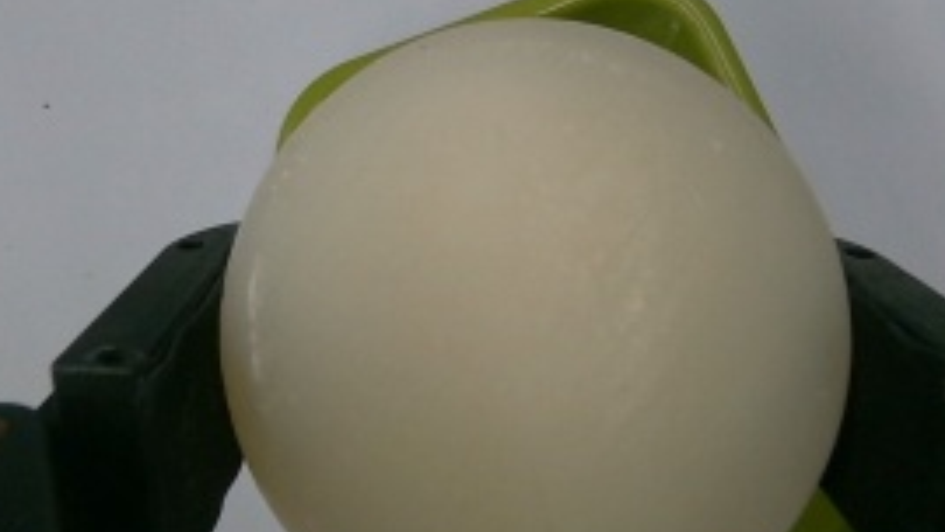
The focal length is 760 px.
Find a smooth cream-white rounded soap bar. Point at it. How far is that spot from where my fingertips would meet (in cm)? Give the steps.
Where the fingertips would meet: pixel (496, 257), depth ≈ 11.2 cm
Smooth cream-white rounded soap bar: pixel (537, 313), depth ≈ 7.0 cm
Forward = object depth − fingertip depth = 7.0 − 11.2 = -4.2 cm
Right of the fingertips ≈ 0.0 cm
Down from the fingertips ≈ 0.3 cm
Distance = √(forward² + right² + down²) = √((-4.2)² + 0.0² + 0.3²) = 4.2 cm
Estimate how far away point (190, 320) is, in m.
0.074
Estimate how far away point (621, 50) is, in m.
0.076
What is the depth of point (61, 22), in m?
0.201
